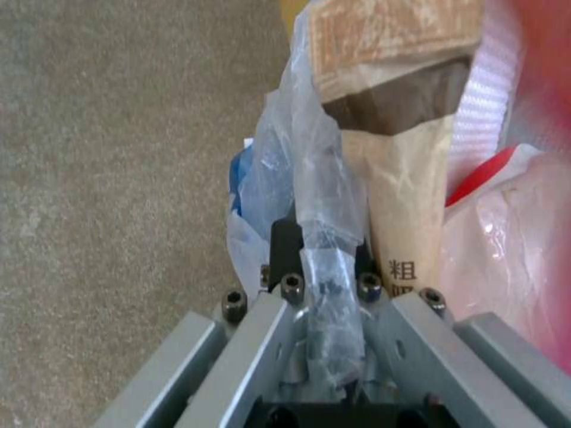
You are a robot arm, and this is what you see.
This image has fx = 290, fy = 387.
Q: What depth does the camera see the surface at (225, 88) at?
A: 49.1 cm
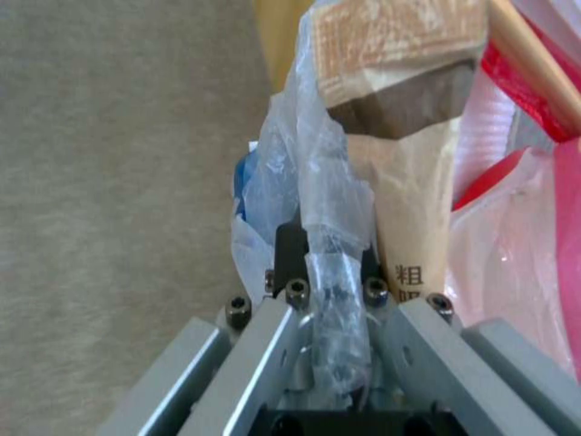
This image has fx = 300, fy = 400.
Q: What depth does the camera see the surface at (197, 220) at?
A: 42.5 cm
